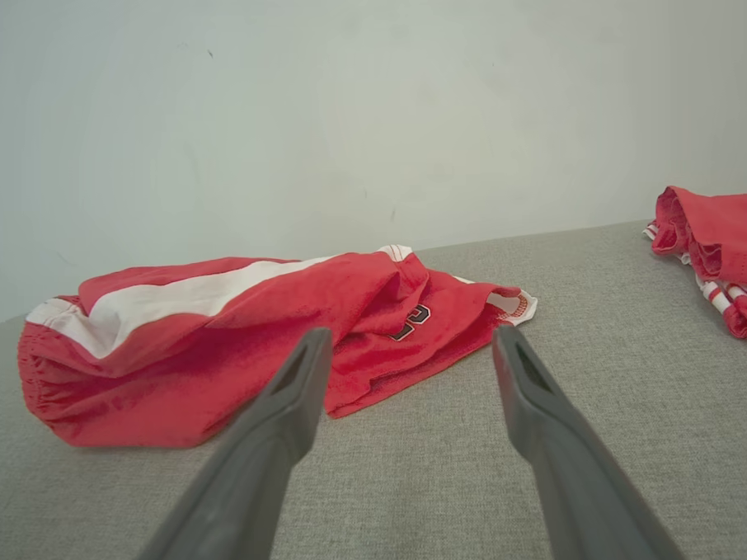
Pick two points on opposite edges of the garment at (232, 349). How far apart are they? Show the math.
Real span: about 31.9 cm
Opposite edges: (20, 372), (531, 317)
Span in the image = sqrt((531 - 20)^2 + (372 - 317)^2) = 514 px
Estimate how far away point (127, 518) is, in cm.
20.3
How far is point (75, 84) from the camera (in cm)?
53.6
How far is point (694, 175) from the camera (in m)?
0.543
